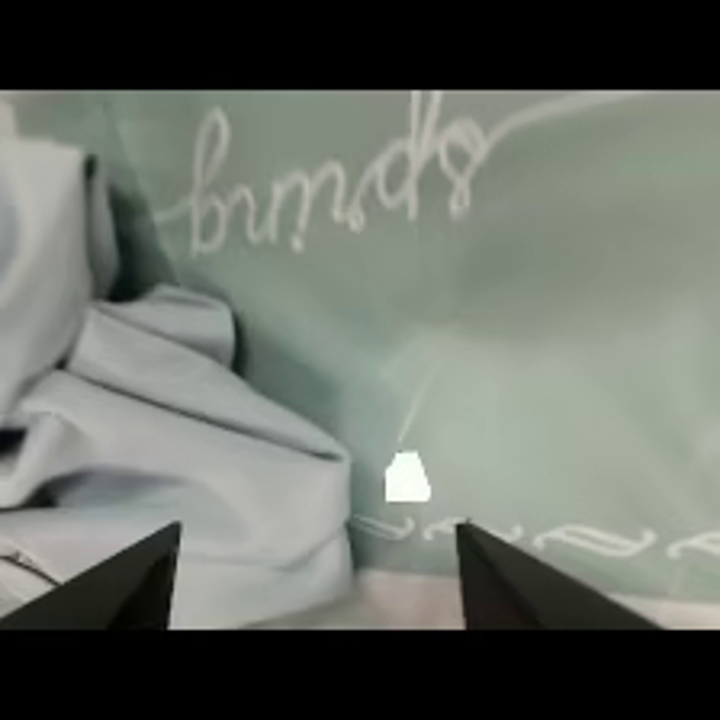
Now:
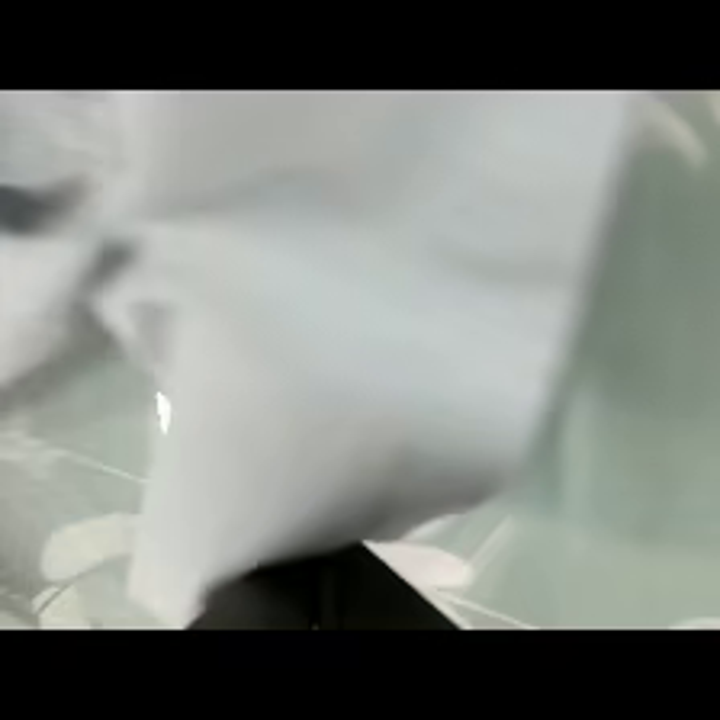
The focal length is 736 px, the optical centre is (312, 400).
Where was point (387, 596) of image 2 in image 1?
on the gripper
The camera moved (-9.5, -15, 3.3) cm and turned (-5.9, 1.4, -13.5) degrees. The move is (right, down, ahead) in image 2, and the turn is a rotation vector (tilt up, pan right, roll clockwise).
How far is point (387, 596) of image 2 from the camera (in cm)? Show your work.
Same point in image 1: it moves with the camera, so can't triangulate
Estimated depth ≈ 14.5 cm
